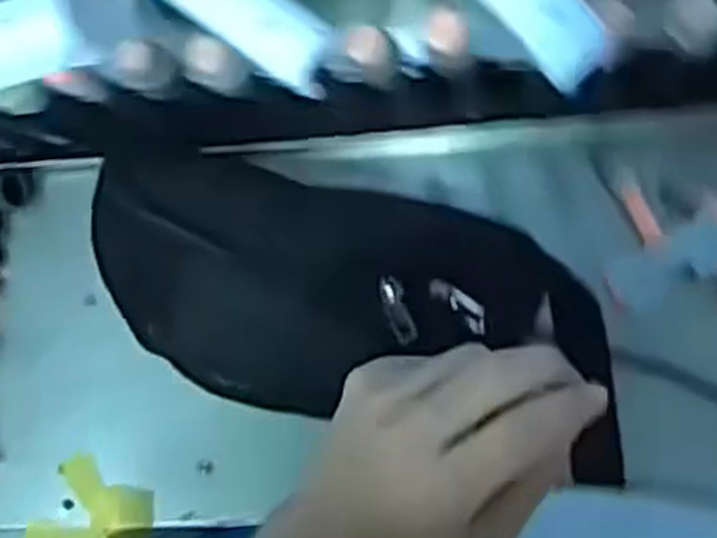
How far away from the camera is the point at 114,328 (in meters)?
0.70

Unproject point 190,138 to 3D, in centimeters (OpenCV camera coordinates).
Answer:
(-10.9, -8.5, 68.1)

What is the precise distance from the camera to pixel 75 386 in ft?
2.33

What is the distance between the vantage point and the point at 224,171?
674mm

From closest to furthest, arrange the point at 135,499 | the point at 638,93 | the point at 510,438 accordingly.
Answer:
the point at 510,438, the point at 638,93, the point at 135,499

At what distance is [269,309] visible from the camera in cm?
61.8

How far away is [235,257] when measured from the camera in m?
0.63

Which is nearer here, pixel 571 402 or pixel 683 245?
pixel 571 402

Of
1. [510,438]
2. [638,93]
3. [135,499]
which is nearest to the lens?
[510,438]

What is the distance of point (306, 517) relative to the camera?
1.491 ft

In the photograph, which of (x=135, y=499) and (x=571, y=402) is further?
(x=135, y=499)

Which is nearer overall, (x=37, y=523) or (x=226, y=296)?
(x=226, y=296)

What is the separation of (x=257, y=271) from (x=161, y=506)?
18.0cm

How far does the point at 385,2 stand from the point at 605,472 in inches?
12.95

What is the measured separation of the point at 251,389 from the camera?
2.074 feet

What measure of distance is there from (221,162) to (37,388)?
0.20 m

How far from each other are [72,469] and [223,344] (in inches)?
5.89

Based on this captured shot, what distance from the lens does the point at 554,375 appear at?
41.9 cm

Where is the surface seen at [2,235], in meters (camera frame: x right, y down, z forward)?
(-0.243, -0.023, 0.723)

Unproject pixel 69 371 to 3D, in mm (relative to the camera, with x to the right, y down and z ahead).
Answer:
(-193, 68, 712)

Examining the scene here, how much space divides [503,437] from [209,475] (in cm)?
31.9

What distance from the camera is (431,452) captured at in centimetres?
41.3
